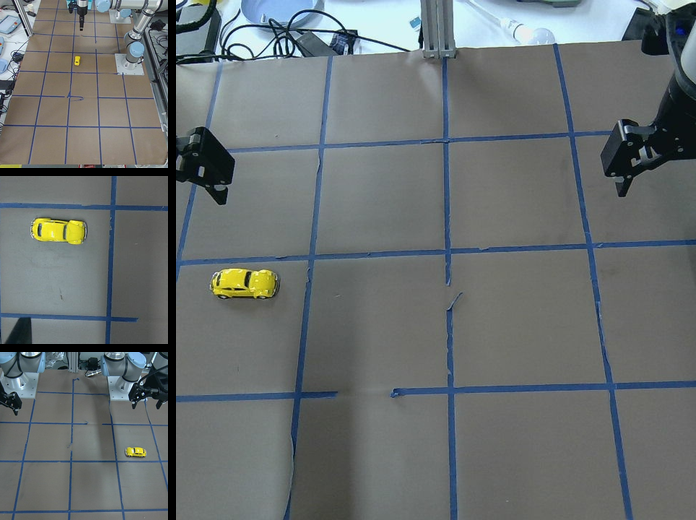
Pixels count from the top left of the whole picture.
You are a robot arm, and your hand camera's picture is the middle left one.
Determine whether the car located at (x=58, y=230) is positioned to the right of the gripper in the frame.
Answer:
No.
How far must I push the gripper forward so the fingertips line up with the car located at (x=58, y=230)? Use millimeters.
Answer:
293 mm.
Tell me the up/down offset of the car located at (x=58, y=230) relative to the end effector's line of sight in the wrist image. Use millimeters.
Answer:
43 mm up.
